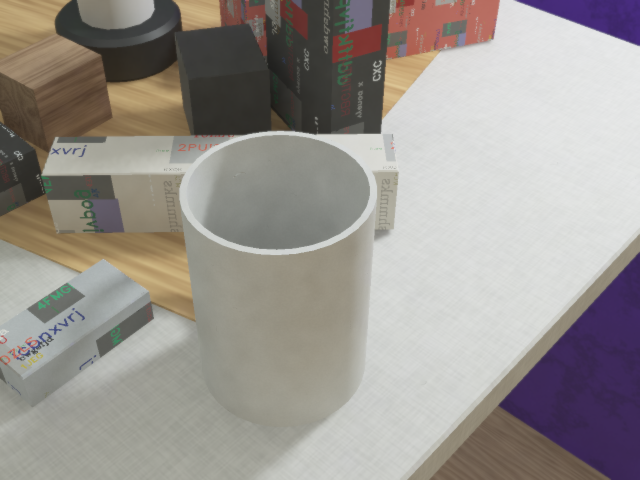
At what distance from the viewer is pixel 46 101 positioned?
1.748ft

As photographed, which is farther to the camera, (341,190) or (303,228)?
(303,228)

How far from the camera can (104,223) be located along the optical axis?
490 millimetres

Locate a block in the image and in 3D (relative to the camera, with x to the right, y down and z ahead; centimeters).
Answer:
(223, 81), at (-6.0, -9.8, 52.0)

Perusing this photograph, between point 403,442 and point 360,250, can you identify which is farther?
point 403,442

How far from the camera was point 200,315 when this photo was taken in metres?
0.374

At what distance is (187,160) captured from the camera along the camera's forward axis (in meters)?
0.475

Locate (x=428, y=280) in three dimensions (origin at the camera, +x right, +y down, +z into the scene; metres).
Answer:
(0.061, 0.023, 0.471)

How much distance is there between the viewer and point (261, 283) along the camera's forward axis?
333 mm

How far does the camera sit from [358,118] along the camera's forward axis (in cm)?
52.3

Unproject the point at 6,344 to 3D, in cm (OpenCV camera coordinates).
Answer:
(-15.1, 5.0, 40.4)

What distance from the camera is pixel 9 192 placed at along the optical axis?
1.645 ft

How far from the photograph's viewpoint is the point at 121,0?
1.954ft

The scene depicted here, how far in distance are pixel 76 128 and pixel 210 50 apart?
0.107m

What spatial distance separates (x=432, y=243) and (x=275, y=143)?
5.80 inches

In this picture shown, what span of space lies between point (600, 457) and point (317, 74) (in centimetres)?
100.8

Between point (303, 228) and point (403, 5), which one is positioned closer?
point (303, 228)

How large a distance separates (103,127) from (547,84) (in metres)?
0.326
